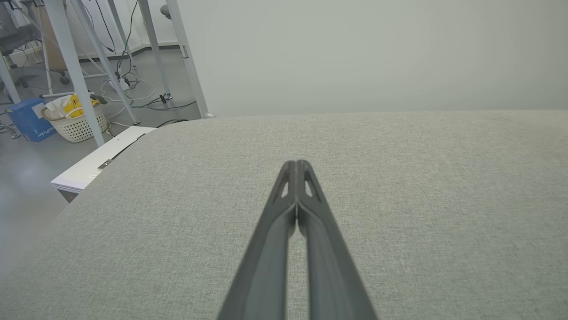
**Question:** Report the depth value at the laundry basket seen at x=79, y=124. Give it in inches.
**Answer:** About 46.5 in from the camera.

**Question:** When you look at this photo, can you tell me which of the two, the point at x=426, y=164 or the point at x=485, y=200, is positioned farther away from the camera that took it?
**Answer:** Farther: the point at x=426, y=164

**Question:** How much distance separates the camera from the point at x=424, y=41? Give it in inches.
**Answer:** That's 21.6 in.

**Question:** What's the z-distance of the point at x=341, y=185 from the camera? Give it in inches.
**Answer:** The camera is 11.3 in from the point at x=341, y=185.

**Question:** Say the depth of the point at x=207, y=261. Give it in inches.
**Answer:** Close to 9.0 in.

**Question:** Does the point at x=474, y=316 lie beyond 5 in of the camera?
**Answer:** Yes.

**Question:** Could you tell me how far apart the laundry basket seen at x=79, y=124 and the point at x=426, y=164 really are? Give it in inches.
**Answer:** Roughly 61.3 in.

